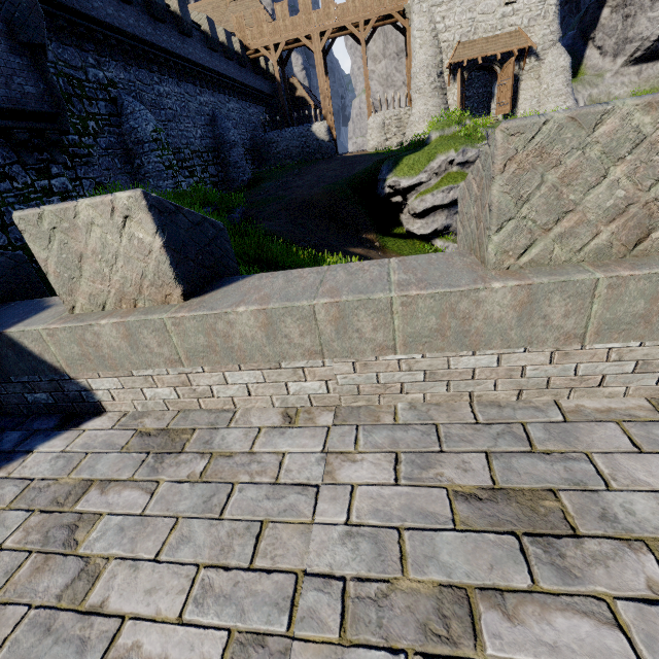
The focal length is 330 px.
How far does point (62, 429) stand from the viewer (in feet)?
11.1

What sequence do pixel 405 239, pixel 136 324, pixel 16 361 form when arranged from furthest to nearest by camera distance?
pixel 405 239
pixel 16 361
pixel 136 324

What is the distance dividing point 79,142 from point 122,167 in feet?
7.18

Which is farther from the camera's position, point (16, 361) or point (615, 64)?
point (615, 64)

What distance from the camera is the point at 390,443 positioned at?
2.54m

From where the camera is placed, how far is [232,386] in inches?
123

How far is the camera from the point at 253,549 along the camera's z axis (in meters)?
2.03

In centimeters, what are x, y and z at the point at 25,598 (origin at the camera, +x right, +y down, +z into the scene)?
(-184, 163, 200)

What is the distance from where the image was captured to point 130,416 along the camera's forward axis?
134 inches

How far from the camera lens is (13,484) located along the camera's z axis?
282 centimetres

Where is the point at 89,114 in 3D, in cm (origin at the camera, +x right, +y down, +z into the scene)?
(-1062, -948, 1455)

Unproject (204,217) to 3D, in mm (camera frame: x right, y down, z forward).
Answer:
(-1311, -1171, 3453)

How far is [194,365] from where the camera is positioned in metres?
3.04

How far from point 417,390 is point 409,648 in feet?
5.46

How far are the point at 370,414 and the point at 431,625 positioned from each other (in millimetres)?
1477

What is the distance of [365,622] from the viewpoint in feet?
5.35

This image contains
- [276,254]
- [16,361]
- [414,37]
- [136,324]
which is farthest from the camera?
[414,37]

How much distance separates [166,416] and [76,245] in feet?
5.83

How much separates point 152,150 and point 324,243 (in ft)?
34.1

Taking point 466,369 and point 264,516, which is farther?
point 466,369

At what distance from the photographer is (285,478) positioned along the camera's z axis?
7.98 ft

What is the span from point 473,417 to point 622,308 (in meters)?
1.27

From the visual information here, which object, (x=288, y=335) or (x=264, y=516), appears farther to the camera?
(x=288, y=335)
